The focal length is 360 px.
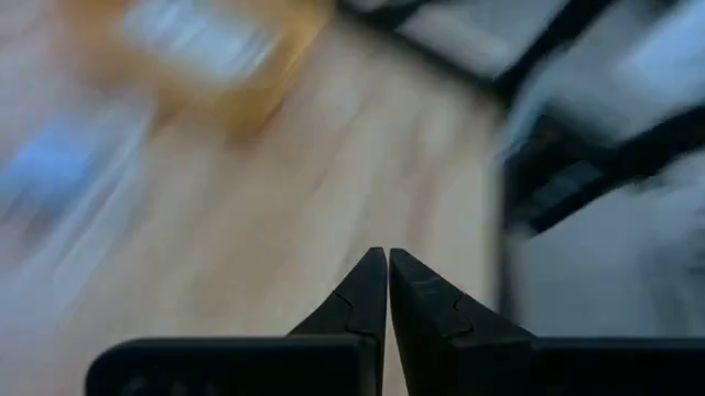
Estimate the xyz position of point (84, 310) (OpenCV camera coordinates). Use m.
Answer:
(-0.149, 0.060, 0.193)

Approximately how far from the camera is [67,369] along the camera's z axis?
0.585 ft

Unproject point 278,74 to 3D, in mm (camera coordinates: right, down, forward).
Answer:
(-68, -112, 314)

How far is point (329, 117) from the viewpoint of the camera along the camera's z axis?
13.74 inches

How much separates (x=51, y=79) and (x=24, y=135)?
0.179ft

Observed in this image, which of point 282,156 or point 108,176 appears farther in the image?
point 282,156

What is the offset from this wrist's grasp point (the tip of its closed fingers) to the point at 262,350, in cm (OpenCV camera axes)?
(-1.9, -0.5, -7.5)

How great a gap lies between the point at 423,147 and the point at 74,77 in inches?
12.08

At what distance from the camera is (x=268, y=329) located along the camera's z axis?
0.226 m

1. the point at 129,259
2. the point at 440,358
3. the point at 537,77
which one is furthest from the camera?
the point at 537,77

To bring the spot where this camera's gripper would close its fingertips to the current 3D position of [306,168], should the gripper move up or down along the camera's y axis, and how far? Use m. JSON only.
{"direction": "up", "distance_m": 0.047}

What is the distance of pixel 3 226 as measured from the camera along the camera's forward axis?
200mm

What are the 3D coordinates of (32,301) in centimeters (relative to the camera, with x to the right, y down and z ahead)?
(-17.1, 5.3, 18.7)

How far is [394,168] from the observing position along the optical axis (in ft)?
1.124

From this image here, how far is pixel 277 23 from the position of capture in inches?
15.11

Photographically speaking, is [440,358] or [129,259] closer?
[440,358]

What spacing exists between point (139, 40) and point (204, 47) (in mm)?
53

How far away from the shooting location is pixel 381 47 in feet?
1.479

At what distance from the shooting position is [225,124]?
0.974 ft

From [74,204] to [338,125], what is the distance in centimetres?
21.7

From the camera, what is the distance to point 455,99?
0.453 m

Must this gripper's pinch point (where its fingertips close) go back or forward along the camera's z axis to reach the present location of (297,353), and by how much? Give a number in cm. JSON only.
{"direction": "back", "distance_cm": 7.5}

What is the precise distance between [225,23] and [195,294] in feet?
0.914

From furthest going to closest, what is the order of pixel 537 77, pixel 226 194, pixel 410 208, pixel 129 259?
pixel 537 77, pixel 410 208, pixel 226 194, pixel 129 259

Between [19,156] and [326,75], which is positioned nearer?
[19,156]

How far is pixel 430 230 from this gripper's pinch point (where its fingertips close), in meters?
0.218

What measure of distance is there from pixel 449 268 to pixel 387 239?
0.201ft
